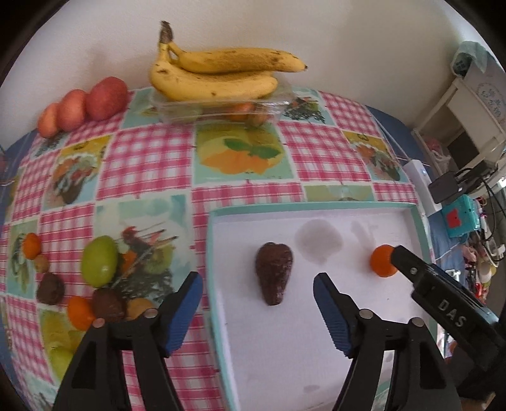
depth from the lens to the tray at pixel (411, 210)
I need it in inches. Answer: 9.1 inches
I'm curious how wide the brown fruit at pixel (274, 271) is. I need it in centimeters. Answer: 3.0 centimeters
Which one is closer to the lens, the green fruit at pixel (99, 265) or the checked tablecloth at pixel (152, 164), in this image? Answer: the green fruit
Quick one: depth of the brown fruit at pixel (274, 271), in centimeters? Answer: 15.8 centimeters
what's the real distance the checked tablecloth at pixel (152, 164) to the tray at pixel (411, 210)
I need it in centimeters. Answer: 36.7 centimeters
